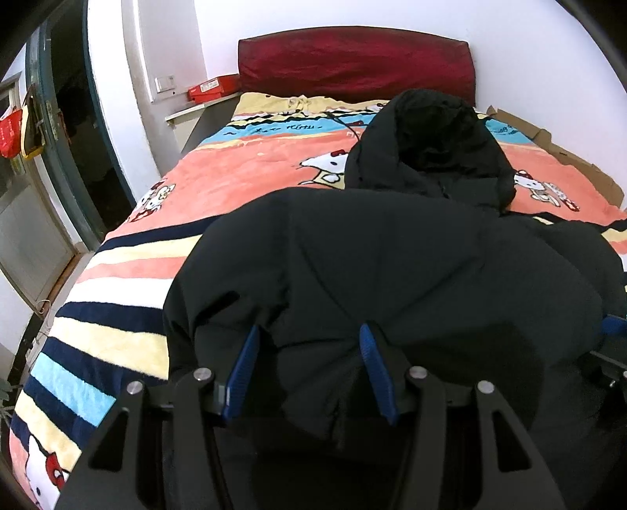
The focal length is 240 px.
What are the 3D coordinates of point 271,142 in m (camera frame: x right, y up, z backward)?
(-0.118, 0.374, -0.663)

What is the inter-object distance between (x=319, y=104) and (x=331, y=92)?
6.27 inches

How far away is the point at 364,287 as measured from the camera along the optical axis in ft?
0.384

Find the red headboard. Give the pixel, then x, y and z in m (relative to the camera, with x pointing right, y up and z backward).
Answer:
[353,59], at (0.232, 1.109, -0.933)

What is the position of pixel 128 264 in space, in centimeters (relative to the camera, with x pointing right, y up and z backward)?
(-26.6, 0.0, -27.8)

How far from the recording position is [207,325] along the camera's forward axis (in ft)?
0.382

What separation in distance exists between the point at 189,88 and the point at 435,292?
152.5 cm

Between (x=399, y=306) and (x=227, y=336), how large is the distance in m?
0.087

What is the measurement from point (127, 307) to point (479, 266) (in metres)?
0.329

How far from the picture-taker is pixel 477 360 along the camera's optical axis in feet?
0.315

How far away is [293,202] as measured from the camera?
135 millimetres

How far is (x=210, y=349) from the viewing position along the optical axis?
10.7cm

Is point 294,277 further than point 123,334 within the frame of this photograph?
No

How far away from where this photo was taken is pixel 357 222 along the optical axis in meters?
0.126

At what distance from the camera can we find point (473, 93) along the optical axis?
943 millimetres

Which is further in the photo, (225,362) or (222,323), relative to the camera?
(222,323)

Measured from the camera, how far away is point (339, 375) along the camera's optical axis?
0.104m

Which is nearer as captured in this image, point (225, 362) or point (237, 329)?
point (225, 362)
